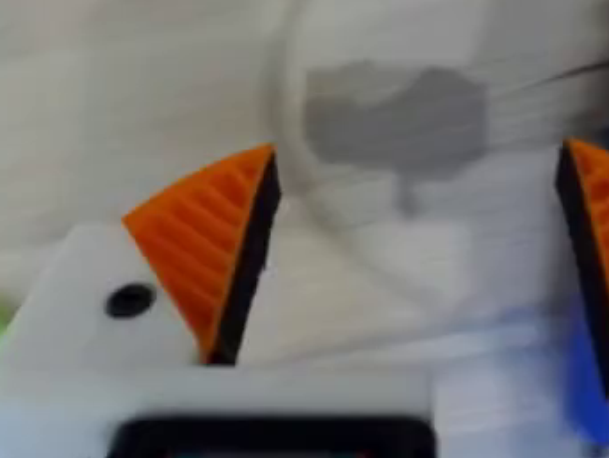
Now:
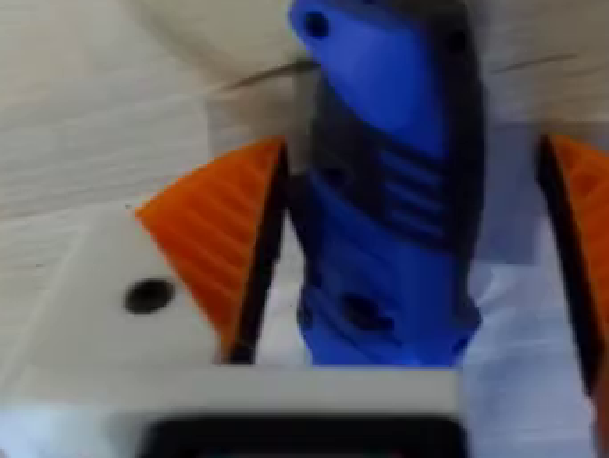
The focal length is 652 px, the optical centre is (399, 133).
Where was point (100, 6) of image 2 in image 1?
[480, 21]
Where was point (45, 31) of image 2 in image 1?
[438, 37]
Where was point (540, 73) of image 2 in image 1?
out of view
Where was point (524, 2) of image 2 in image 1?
out of view
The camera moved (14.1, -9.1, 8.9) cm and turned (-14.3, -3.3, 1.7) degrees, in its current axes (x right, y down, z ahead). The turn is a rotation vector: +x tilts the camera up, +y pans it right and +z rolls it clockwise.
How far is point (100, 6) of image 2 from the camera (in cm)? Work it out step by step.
In image 1: (480, 21)
Lens distortion: small
With the camera's turn undone = (480, 21) rotated by (14.3, 3.3, -1.7) degrees = (520, -163)
Shift in x = 520 - 100 = 420 px
Pixels from centre = 520 - 399 = 121 px
Depth = (focal length × move right - pixels from centre × move ahead) / shift = (652 × 14.1 - 121 × 8.9) / 420 = (9193.2 - 1076.9) / 420 = 8116.3 / 420 = 19.3 cm
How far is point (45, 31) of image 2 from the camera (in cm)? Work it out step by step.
In image 1: (438, 37)
Lens distortion: small
With the camera's turn undone = (438, 37) rotated by (14.3, 3.3, -1.7) degrees = (475, -142)
Shift in x = 475 - 45 = 430 px
Pixels from centre = 475 - 399 = 76 px
Depth = (focal length × move right - pixels from centre × move ahead) / shift = (652 × 14.1 - 76 × 8.9) / 430 = (9193.2 - 676.4) / 430 = 8516.8 / 430 = 19.8 cm
